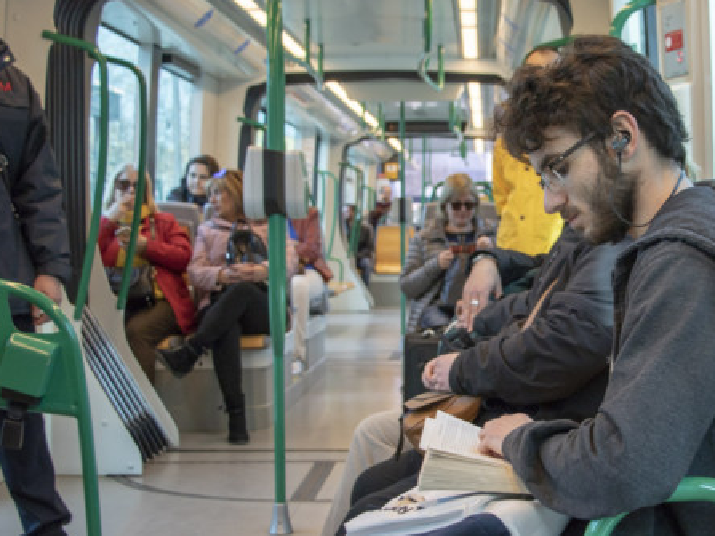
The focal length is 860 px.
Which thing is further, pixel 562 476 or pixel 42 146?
pixel 42 146

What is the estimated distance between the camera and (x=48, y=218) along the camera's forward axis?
8.78 feet

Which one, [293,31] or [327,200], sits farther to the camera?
[327,200]

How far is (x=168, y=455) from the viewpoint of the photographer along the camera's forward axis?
13.6 ft

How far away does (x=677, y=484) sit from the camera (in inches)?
39.8

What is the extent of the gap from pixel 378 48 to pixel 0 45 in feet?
18.2

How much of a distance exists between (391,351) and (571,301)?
6230mm

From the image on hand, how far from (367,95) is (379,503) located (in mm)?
8913

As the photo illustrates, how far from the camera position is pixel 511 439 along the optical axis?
3.98 feet

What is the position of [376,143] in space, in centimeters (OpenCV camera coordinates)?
(39, -251, 1736)

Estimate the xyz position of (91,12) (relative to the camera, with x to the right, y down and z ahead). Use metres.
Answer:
(-1.34, -1.30, 4.50)

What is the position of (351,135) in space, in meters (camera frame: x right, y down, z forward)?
(-0.10, -2.21, 14.40)

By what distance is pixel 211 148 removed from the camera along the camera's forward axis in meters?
8.60

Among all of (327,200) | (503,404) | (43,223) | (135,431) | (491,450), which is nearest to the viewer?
(491,450)

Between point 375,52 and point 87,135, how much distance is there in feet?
13.7

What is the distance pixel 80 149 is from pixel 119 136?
3.40 metres

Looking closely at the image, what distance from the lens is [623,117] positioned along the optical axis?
126 cm

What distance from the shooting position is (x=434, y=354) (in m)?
3.32

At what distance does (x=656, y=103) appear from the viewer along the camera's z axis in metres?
1.27

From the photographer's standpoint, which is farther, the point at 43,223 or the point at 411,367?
the point at 411,367

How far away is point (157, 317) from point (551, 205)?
3533 millimetres

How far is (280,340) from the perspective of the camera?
121 inches

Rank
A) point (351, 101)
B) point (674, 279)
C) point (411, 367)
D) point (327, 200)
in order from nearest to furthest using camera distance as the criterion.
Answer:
point (674, 279) < point (411, 367) < point (351, 101) < point (327, 200)
